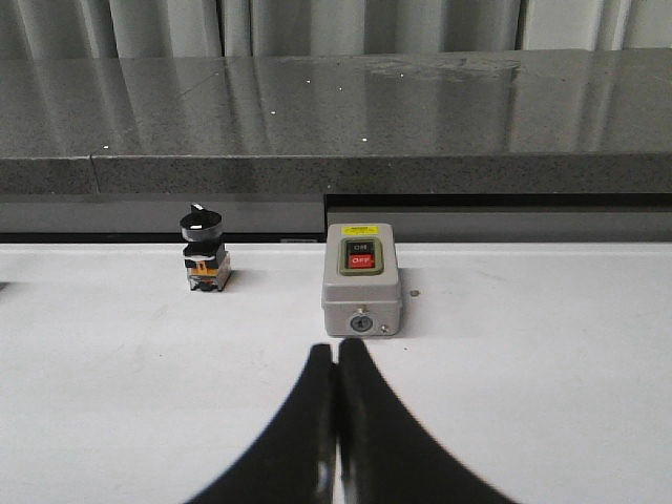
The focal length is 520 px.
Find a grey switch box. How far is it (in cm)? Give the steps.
Location: (361, 278)
Endpoints: (323, 281), (400, 279)
Size in pixels = √((400 - 323)² + (281 - 279)²) = 77 px
True size ≈ 5.7 cm
Depth = focal length × true size / size in pixels = 520 × 5.7 / 77 = 38.5 cm
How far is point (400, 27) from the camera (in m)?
1.06
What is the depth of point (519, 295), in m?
0.44
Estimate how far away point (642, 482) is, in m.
0.28
